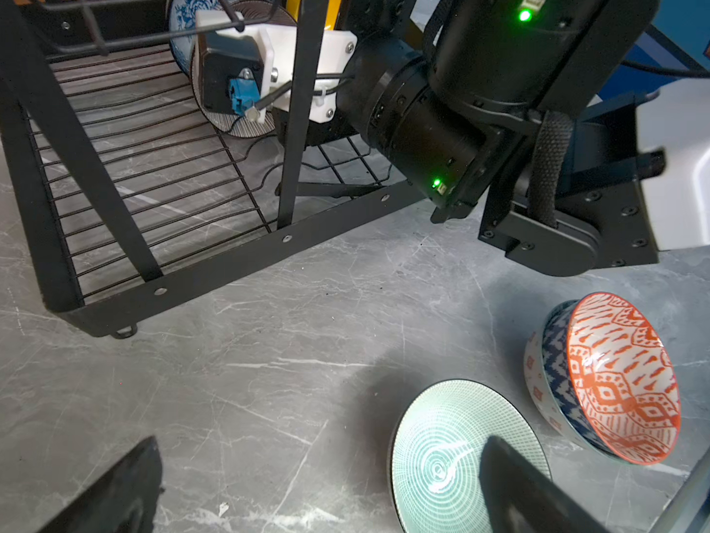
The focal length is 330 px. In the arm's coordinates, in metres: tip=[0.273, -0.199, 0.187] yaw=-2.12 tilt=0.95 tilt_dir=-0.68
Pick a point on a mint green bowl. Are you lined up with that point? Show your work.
Mint green bowl: pixel (439, 468)
Where the gripper would land, going straight down: (277, 452)
Error right in the image ≈ 0.124 m
Error up in the image ≈ -0.012 m
Image right, in the arm's axes = (cos(yaw), sin(yaw)) = (cos(-2.12), sin(-2.12)) = (-0.522, -0.853)
Image up, in the arm's axes = (-sin(yaw), cos(yaw)) = (0.853, -0.522)
Move = error right × image right + error up × image up = 0.124 × (-0.522, -0.853) + (-0.012) × (0.853, -0.522) = (-0.075, -0.100) m
Target = tip + move = (0.273, -0.199) + (-0.075, -0.100) = (0.198, -0.299) m
Length of the move = √((-0.075)² + (-0.100)²) = 0.125 m
Lined up (within 0.02 m)? 0.125 ≥ 0.02, so no
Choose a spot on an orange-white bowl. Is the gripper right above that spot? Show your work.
Orange-white bowl: pixel (618, 378)
Where the gripper would land, going straight down: (277, 452)
Error right in the image ≈ 0.295 m
Error up in the image ≈ 0.051 m
Image right, in the arm's axes = (cos(yaw), sin(yaw)) = (cos(-2.12), sin(-2.12)) = (-0.522, -0.853)
Image up, in the arm's axes = (-sin(yaw), cos(yaw)) = (0.853, -0.522)
Move = error right × image right + error up × image up = 0.295 × (-0.522, -0.853) + 0.051 × (0.853, -0.522) = (-0.110, -0.278) m
Target = tip + move = (0.273, -0.199) + (-0.110, -0.278) = (0.163, -0.477) m
Length of the move = √((-0.110)² + (-0.278)²) = 0.299 m
Lined up (within 0.02 m)? 0.299 ≥ 0.02, so no
